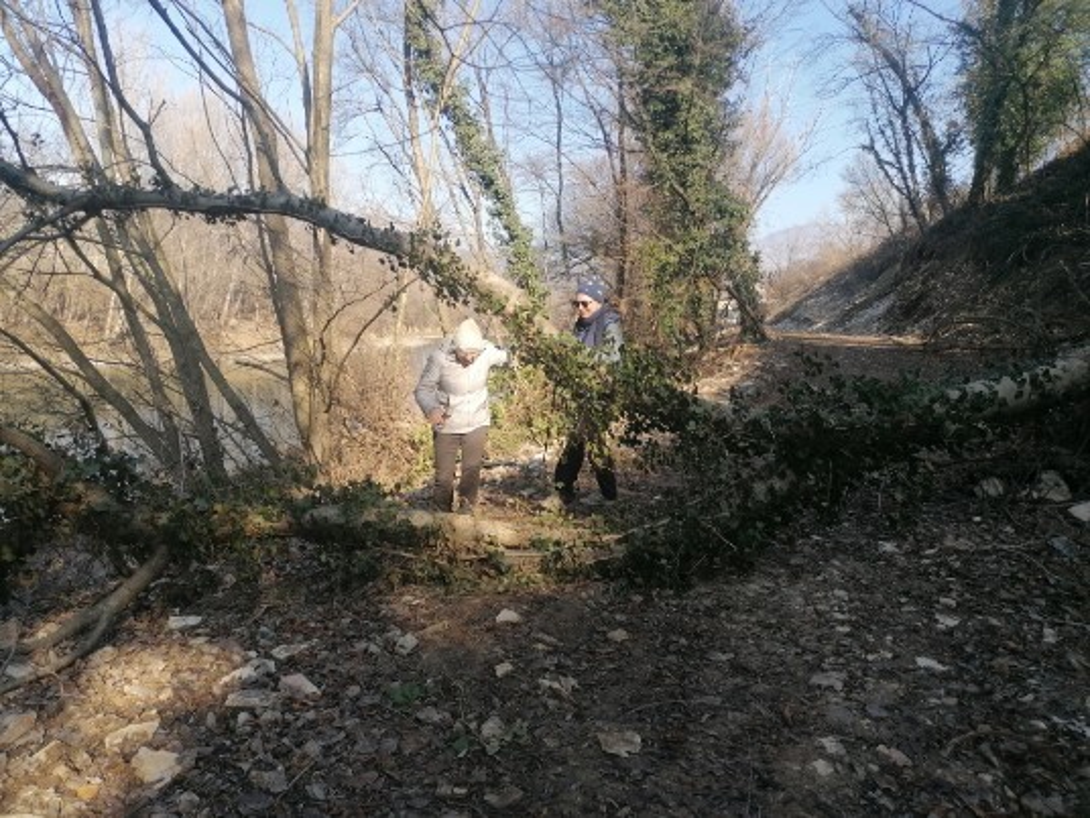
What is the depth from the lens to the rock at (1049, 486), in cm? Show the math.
Edges: (1031, 493), (1071, 493)
Physical size across the line of sight ≈ 25.3 cm
Size in the image = 1071 - 1031 = 40 px
Focal length ≈ 720 px
Distance from the camera = focal length × physical size / size in the image = 720 × 25.3 / 40 = 455.4 cm
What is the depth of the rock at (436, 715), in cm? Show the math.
Edges: (417, 711), (451, 722)
Physical size across the line of sight ≈ 14.4 cm
Size in the image = √((451 - 417)² + (722 - 711)²) = 36 px
Distance from the camera = focal length × physical size / size in the image = 720 × 14.4 / 36 = 288.0 cm
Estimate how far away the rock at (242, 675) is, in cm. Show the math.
Edges: (217, 687), (274, 661)
Physical size across the line of sight ≈ 28.5 cm
Size in the image = √((274 - 217)² + (687 - 661)²) = 63 px
Distance from the camera = focal length × physical size / size in the image = 720 × 28.5 / 63 = 325.7 cm
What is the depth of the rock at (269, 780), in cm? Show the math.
Edges: (250, 780), (287, 780)
Physical size across the line of sight ≈ 13.3 cm
Size in the image = 287 - 250 = 37 px
Distance from the camera = focal length × physical size / size in the image = 720 × 13.3 / 37 = 258.8 cm
